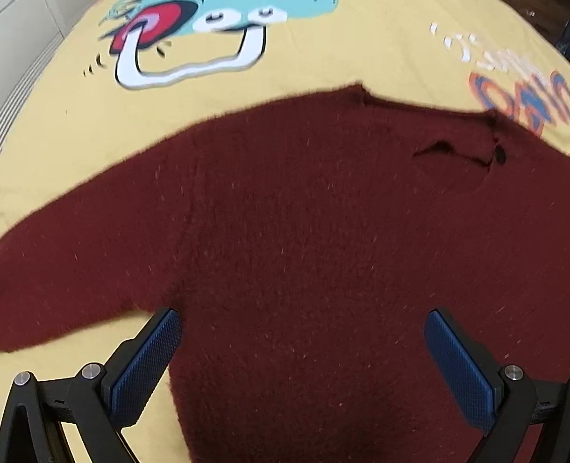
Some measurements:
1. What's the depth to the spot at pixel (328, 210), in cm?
The camera is 23.4 cm from the spot at pixel (328, 210).
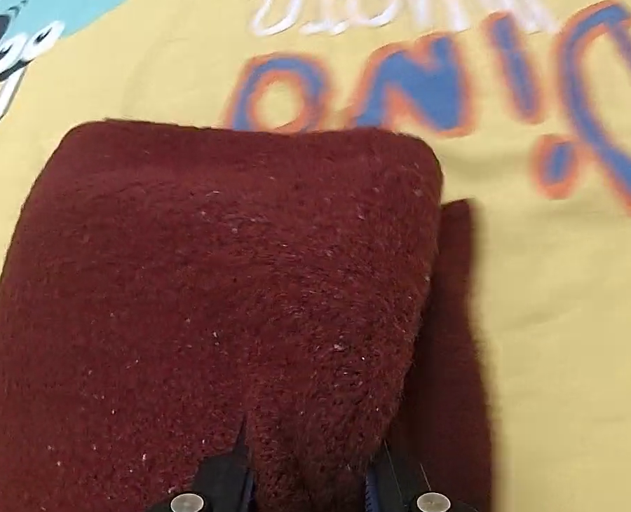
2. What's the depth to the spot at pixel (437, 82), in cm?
The camera is 27.3 cm from the spot at pixel (437, 82).
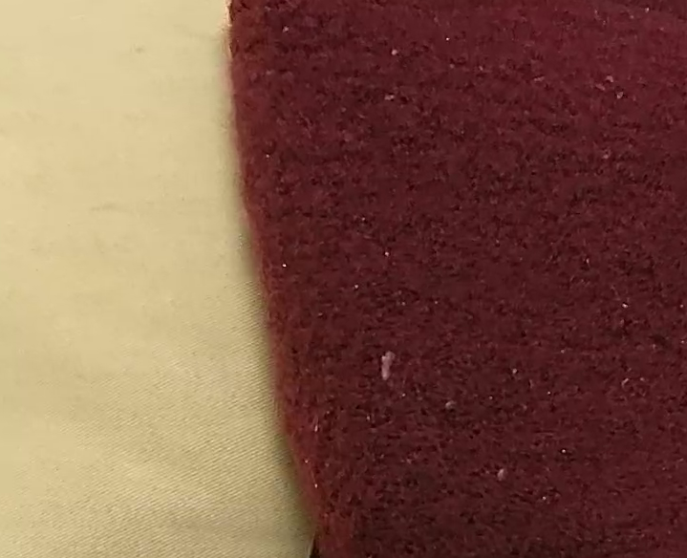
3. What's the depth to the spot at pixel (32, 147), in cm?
The camera is 14.0 cm from the spot at pixel (32, 147).
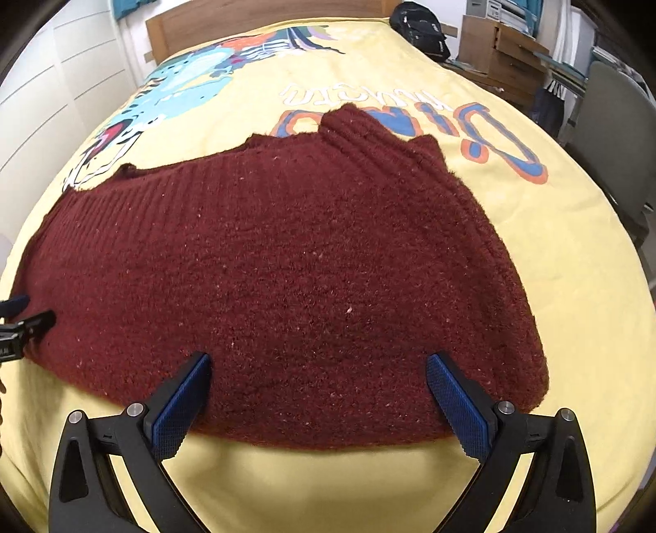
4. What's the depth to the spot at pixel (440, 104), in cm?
The camera is 30.2 cm from the spot at pixel (440, 104).
